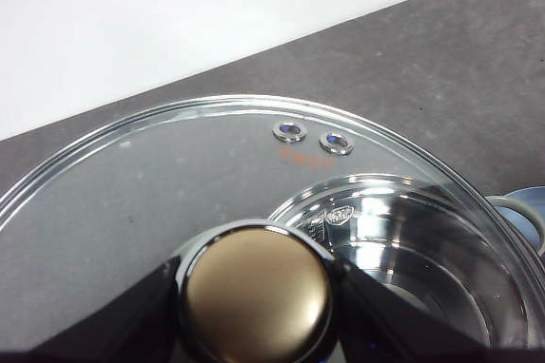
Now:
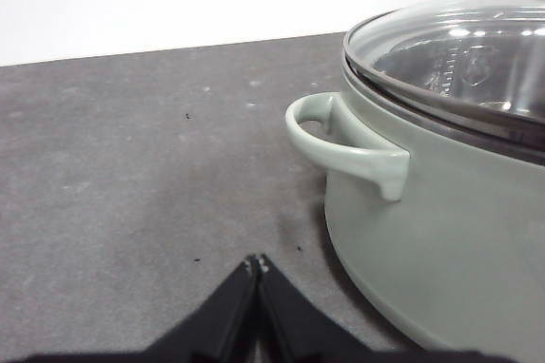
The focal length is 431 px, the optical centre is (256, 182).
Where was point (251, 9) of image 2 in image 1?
[165, 69]
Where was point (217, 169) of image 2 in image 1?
hidden
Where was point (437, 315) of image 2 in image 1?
out of view
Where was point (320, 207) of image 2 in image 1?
hidden
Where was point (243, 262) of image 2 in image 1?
on the gripper
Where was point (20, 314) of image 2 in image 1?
out of view
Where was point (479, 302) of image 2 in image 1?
out of view
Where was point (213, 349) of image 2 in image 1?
on the gripper
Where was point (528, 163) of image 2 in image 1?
out of view
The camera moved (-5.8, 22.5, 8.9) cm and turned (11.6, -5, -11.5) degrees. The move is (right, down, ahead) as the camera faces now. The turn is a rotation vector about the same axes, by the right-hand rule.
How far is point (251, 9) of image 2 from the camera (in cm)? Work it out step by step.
Match in image 1: (165, 69)
Lens distortion: small
Without the rotation = (165, 69) rotated by (-11.6, 5, 11.5) degrees = (221, 148)
Parallax in y = 148 - 9 = 139 px
Pixels from centre = 148 - 182 = -34 px
Depth = (focal length × move down - pixels from centre × move ahead) / parallax = (431 × 22.5 - (-34) × 8.9) / 139 = (9697.5 - (-302.6)) / 139 = 10000.1 / 139 = 71.9 cm
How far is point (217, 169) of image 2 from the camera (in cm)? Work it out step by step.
Match in image 1: hidden, so can't triangulate
Estimated depth ≈ 40.7 cm
